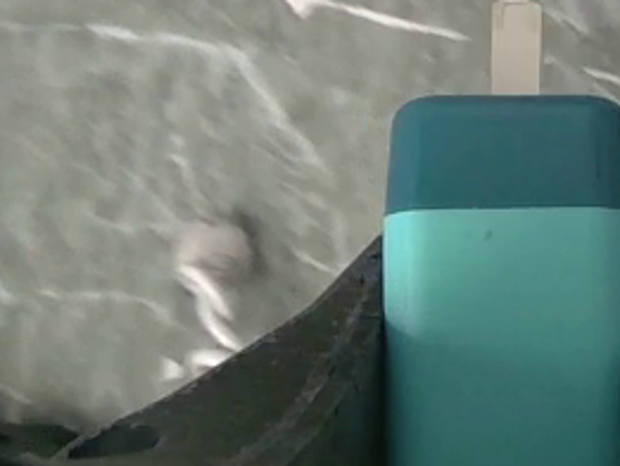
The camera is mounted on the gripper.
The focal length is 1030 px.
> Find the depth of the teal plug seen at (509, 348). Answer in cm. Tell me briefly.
Estimated at 10.4cm.
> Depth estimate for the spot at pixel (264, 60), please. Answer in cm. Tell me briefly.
It's 47.7cm away.
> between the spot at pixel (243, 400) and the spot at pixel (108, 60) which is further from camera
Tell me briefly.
The spot at pixel (108, 60) is more distant.
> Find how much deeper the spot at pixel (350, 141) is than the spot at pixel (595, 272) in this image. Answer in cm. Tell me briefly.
Roughly 34.6cm farther from the camera.
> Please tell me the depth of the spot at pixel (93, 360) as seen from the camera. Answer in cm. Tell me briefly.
I'd estimate 53.4cm.
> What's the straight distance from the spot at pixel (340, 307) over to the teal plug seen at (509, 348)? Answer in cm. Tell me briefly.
Close to 2.1cm.
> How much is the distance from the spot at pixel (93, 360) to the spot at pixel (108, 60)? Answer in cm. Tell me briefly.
It's about 14.4cm.
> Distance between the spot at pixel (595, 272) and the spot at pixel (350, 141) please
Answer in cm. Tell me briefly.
Close to 34.9cm.
